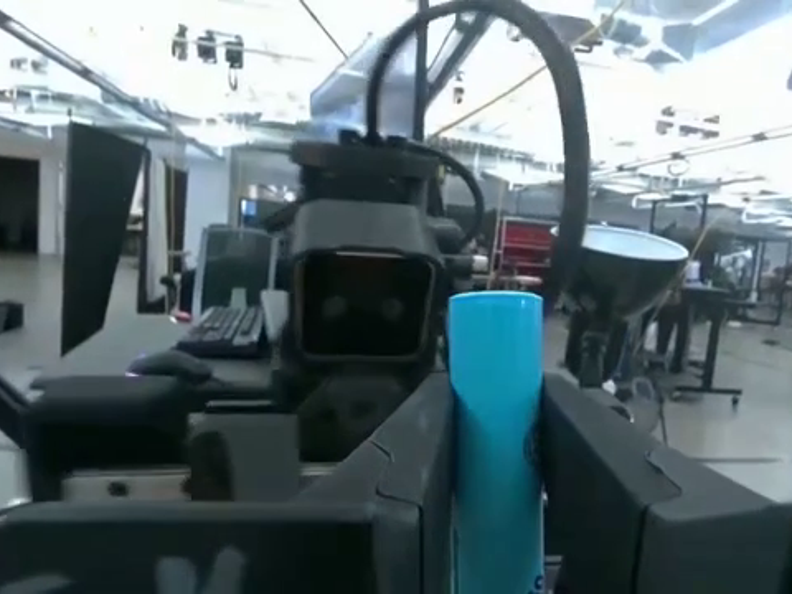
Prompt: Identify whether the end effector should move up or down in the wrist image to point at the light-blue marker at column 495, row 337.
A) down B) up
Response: B) up

